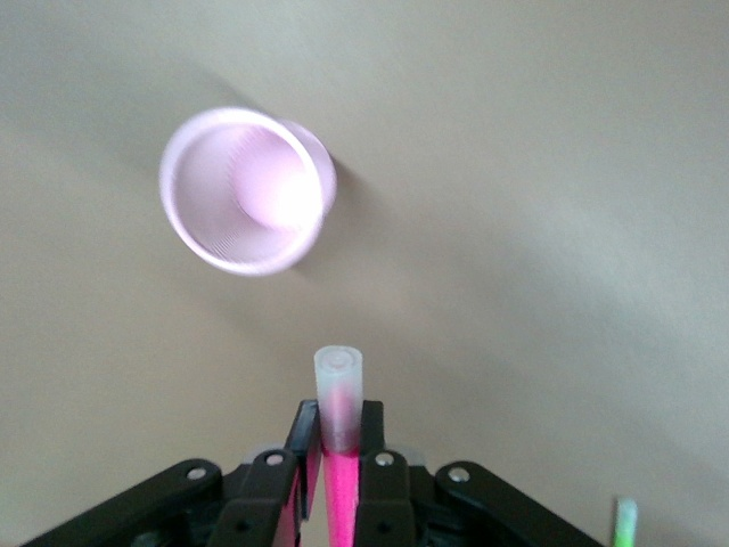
The depth of the upright cup near [247, 190] is 32.3 cm.
The range from the camera to the marker near [338, 456] is 15.0 cm.
The picture puts the spot at [265, 454] at a depth of 12.1 cm.
The scene depth at the spot at [548, 248] is 33.5 cm.
From the viewpoint, the spot at [461, 295] is farther than the spot at [216, 221] by approximately 6.3 cm.
The direct distance between the marker near [338, 456] and the upright cup near [247, 190] works out to 22.7 cm.
The spot at [299, 114] sits 31.4 cm from the camera.
The actual distance between the spot at [265, 454] and the spot at [548, 248] is close to 28.0 cm.
